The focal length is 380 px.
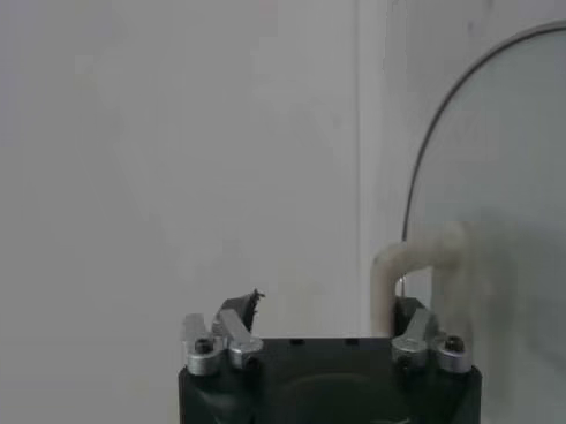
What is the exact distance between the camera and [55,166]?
48.9 centimetres

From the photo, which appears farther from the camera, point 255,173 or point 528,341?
point 255,173

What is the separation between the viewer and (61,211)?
0.497 meters

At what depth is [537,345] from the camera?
0.177 m

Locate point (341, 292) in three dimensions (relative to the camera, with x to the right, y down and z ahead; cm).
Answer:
(8.6, 11.7, 55.0)

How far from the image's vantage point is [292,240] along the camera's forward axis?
532 mm

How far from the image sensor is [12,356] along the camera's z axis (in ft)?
1.685

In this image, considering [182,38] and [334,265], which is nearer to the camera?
[182,38]

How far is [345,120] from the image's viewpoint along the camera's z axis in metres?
0.520

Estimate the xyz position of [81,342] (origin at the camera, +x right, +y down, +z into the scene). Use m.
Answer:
(-0.273, 0.177, 0.520)

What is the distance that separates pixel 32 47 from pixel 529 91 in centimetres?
53.2

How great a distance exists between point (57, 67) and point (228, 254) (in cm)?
31.5

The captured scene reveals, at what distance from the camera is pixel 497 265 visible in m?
0.208

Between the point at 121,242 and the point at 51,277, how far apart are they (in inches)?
3.98

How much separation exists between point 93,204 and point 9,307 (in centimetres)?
17.5

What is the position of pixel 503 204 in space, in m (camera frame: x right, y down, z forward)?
(0.121, -0.004, 0.203)

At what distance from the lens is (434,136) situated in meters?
0.282

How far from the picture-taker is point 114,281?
0.515 m

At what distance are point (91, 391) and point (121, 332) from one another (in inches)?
3.71

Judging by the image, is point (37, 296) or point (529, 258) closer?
point (529, 258)

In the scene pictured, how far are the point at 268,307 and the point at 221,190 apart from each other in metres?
0.176
